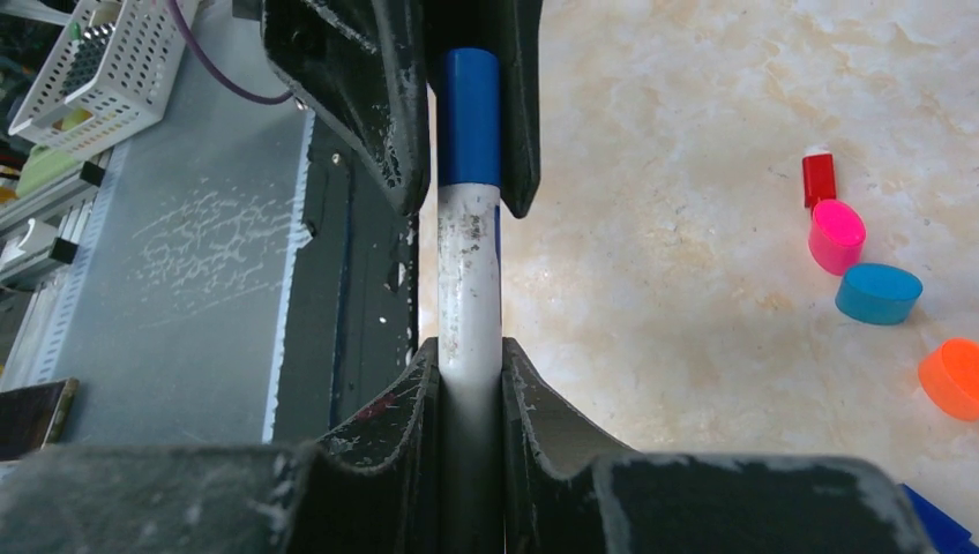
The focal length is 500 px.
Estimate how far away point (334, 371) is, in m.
0.350
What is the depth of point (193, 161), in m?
0.571
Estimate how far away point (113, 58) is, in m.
0.609
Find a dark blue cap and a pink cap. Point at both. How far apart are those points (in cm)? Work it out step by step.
Dark blue cap: pixel (470, 75), depth ≈ 11.3 cm
Pink cap: pixel (837, 236), depth ≈ 21.1 cm
Difference across the image ≈ 15.6 cm
Depth difference = 21.1 − 11.3 = 9.8 cm
Distance = √(difference across the image² + depth difference²) = √(15.6² + 9.8²) = 18.4 cm
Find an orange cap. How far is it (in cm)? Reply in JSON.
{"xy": [949, 366], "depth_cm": 17.9}
